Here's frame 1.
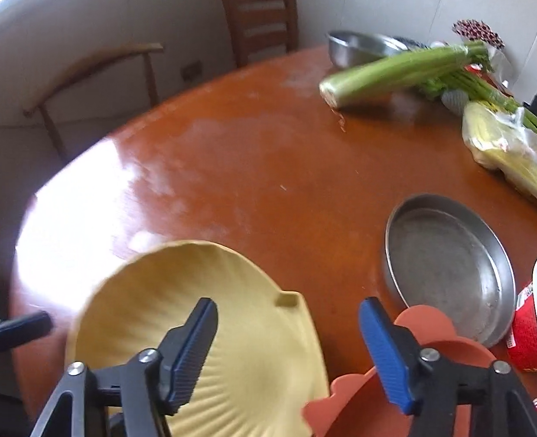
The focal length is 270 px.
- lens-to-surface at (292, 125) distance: 29 centimetres
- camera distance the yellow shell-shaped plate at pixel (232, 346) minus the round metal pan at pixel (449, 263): -4 centimetres
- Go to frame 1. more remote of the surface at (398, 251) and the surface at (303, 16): the surface at (303, 16)
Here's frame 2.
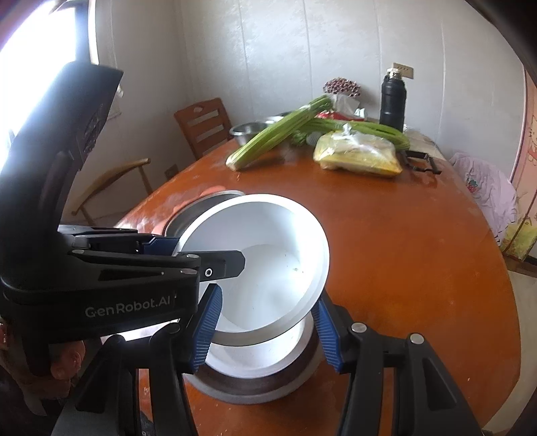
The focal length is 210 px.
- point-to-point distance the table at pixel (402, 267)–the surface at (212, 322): 26 centimetres
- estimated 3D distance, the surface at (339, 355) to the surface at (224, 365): 10 centimetres
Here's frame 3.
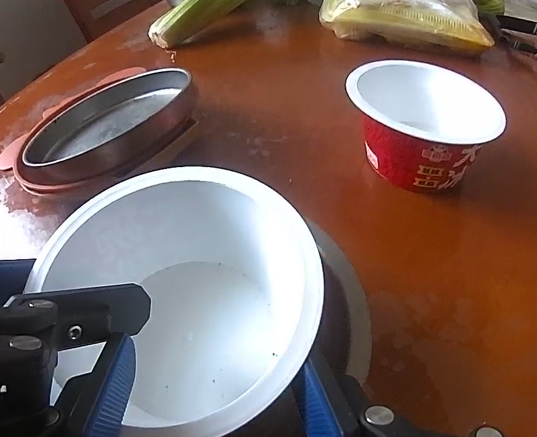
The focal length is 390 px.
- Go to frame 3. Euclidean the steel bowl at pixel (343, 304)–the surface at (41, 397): 10 centimetres
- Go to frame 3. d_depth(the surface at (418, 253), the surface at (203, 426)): 12 centimetres
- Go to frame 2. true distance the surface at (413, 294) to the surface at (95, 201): 122 centimetres
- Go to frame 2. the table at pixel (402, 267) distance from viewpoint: 24 centimetres
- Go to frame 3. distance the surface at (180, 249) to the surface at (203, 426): 9 centimetres
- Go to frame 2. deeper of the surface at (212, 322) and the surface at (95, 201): the surface at (95, 201)
